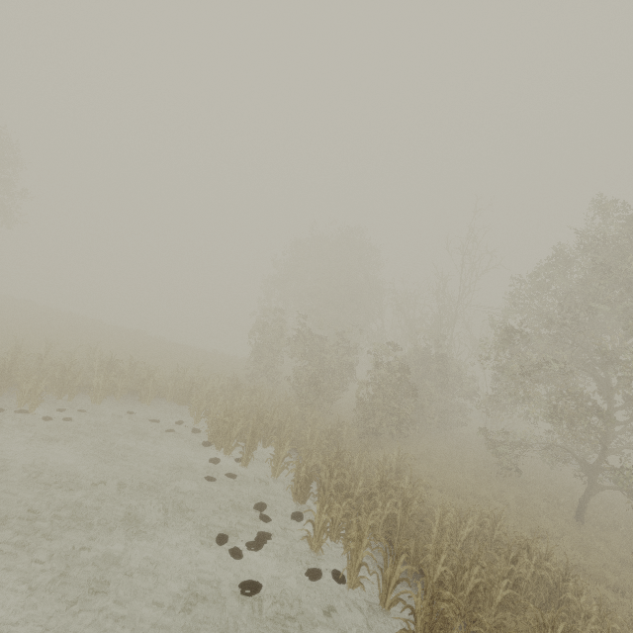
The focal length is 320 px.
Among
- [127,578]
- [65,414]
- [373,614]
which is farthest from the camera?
[65,414]

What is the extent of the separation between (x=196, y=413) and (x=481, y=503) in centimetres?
1318

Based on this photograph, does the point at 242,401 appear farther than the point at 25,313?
No

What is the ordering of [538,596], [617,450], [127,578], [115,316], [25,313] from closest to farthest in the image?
1. [127,578]
2. [538,596]
3. [617,450]
4. [25,313]
5. [115,316]

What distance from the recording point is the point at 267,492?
443 inches

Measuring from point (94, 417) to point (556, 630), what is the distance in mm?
15772

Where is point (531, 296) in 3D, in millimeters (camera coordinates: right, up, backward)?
(11183, 1054, -16453)

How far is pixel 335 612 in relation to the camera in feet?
24.1

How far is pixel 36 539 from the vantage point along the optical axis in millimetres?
7199

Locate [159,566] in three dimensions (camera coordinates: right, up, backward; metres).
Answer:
(-3.66, -5.83, -7.38)

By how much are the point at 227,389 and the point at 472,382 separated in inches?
663

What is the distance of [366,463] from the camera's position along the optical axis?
12039 millimetres

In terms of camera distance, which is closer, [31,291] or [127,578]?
[127,578]

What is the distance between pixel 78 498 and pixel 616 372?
1880 centimetres

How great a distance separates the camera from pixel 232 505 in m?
10.1

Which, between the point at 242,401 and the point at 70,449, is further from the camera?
the point at 242,401

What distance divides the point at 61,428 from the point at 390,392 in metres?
14.1

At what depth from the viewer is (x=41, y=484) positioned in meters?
8.84

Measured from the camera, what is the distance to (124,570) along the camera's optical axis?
278 inches

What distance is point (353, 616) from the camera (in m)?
7.34

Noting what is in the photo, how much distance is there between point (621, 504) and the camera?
17.5m
